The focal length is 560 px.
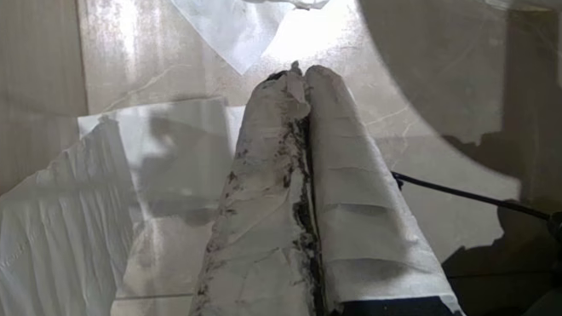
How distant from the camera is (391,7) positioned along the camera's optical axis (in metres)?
0.587

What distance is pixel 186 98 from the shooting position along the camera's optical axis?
1.966 ft

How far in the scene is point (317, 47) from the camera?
1.937ft

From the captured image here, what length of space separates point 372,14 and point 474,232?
271 millimetres

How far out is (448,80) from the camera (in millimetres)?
605

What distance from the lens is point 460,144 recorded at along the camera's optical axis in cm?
61.8

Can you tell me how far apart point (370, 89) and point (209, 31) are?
0.185 metres

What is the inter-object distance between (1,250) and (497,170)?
0.547 meters

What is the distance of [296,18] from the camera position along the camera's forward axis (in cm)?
58.4

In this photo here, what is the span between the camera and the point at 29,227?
23.5 centimetres

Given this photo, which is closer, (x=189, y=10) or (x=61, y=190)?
(x=61, y=190)

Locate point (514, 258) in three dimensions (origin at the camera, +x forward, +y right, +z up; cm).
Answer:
(65.0, 26.6, -11.4)

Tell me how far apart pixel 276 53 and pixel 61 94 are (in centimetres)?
22.5

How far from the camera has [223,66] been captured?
0.594 m

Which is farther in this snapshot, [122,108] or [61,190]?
[122,108]

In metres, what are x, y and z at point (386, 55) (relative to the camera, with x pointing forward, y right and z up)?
(0.596, 0.113, 0.111)

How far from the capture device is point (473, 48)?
60.0 cm

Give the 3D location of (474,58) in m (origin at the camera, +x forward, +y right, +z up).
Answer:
(0.602, 0.210, 0.109)

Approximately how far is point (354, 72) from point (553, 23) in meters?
0.222

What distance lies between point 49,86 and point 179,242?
9.26 inches
